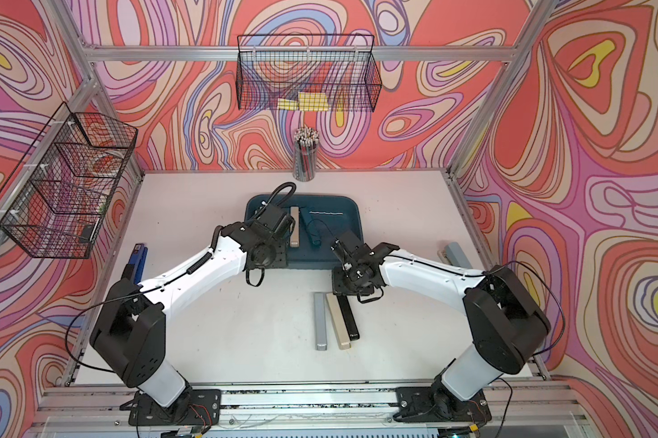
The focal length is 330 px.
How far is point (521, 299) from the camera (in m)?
0.48
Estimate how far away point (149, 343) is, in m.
0.42
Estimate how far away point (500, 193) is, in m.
1.01
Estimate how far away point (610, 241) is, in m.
0.67
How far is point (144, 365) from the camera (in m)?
0.44
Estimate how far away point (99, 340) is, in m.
0.46
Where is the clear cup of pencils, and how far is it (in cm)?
(306, 152), 109.3 cm
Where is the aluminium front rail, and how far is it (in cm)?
(257, 422), 73.9 cm
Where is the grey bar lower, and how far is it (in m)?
(319, 299), 0.879 m
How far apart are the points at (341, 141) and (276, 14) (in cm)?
47.4
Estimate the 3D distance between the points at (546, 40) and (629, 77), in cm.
25.8
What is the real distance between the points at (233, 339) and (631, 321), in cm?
83.4
